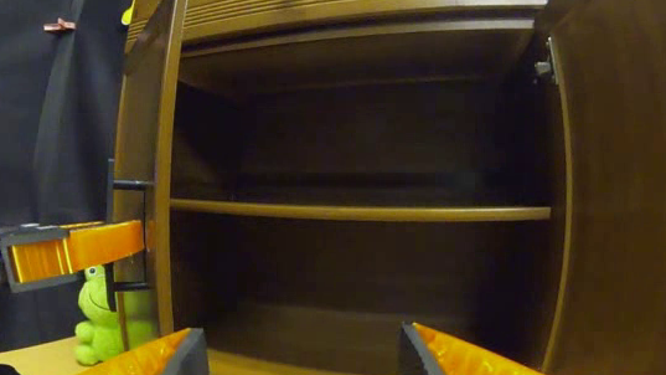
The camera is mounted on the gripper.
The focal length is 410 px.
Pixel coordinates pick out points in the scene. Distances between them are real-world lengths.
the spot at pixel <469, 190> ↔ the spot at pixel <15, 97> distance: 115.8 cm
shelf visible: Y
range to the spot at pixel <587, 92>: 27.8 cm
